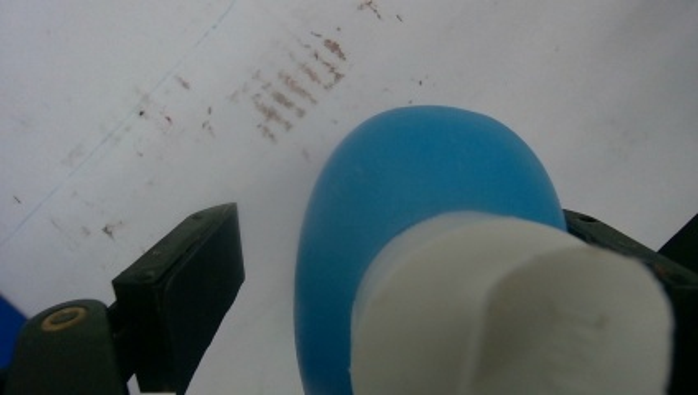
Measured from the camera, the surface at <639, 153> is 228 mm away.
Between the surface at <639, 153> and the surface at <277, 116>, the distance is 232 mm.
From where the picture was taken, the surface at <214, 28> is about 217 mm away.
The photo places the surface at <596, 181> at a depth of 229 mm.
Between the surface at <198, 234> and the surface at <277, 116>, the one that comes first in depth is the surface at <198, 234>.
